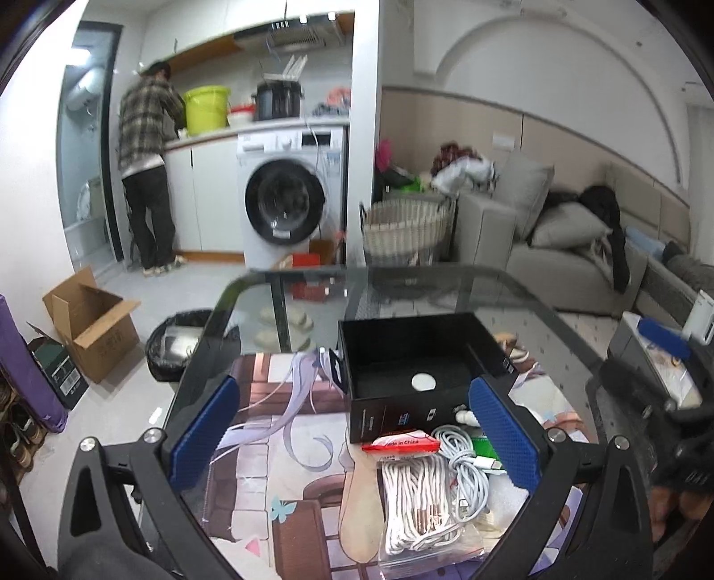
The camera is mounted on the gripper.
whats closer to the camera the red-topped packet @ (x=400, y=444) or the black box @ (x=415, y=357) the red-topped packet
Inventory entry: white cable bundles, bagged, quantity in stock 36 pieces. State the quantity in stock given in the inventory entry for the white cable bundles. The inventory entry gives 36 pieces in stock.
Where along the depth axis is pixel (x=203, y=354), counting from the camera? approximately 35.0 cm
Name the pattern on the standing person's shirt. Plaid checks
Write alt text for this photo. A gripper's view over a cluttered table in a home, with someone standing at the kitchen counter in the background.
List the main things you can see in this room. There is a glass-topped table with an open black box and bundled white cables, a washing machine, a grey sofa, a wicker-style basket, cardboard boxes, a bin and a person at a kitchen counter.
